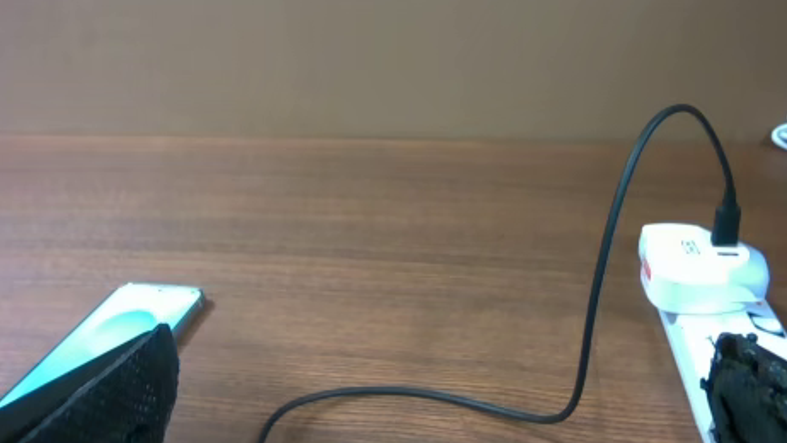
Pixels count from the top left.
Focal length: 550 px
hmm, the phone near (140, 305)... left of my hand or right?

Left.

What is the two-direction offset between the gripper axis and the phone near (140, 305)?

Left 8.2 inches, down 7.0 inches.

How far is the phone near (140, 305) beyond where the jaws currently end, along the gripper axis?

8.9 inches.

